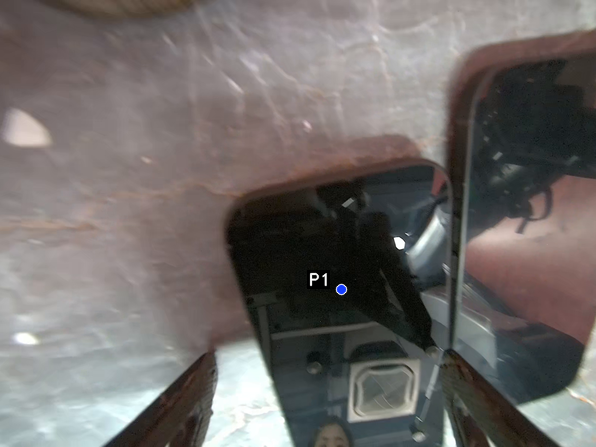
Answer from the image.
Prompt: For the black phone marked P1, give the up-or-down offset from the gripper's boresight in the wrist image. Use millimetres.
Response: 29 mm up

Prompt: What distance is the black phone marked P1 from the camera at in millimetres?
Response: 87 mm

